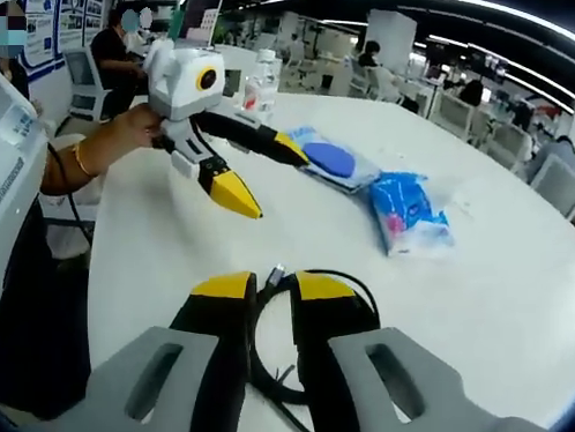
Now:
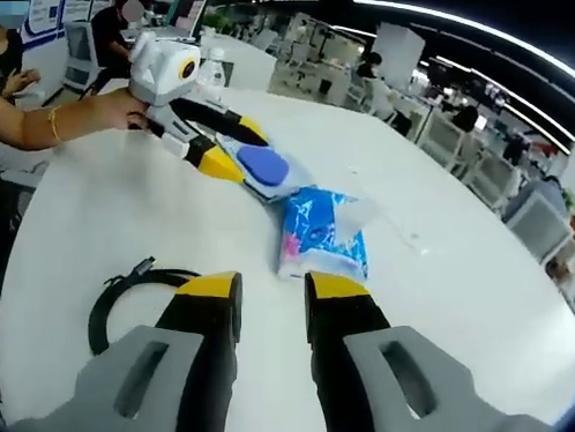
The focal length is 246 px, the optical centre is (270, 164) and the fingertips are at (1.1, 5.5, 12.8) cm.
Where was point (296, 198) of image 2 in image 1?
[379, 183]
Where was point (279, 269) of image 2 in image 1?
[390, 248]
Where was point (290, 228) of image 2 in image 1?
[387, 209]
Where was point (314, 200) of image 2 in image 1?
[399, 181]
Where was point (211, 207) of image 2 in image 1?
[297, 207]
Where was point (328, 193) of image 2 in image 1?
[405, 174]
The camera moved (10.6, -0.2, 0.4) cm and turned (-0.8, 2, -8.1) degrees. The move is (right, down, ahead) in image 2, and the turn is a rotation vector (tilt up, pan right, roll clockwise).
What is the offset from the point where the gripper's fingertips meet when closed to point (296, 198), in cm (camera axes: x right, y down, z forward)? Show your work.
Same point in image 1: (379, 183)
Lens distortion: too large to triangulate
Depth by eye ≈ 32.5 cm
Right of the camera = (x - centre x) · depth / focal length = (296 - 270) · 32.5 / 246 = 3.4 cm
Down from the camera = (y - centre y) · depth / focal length = (198 - 164) · 32.5 / 246 = 4.5 cm
Offset = (right, down, depth) - fingertips = (3.4, 4.5, 32.5) - (1.1, 5.5, 12.8) = (2.3, -1.0, 19.7) cm
Between the fingers? no
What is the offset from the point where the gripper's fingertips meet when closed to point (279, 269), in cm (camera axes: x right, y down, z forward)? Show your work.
Same point in image 1: (390, 248)
Lens distortion: too large to triangulate
Depth by eye ≈ 25.3 cm
Right of the camera ≈ 1.1 cm
Down from the camera ≈ 11.5 cm
Offset = (right, down, depth) - fingertips = (1.1, 11.5, 25.3) - (1.1, 5.5, 12.8) = (0.0, 6.0, 12.5) cm
Between the fingers? no
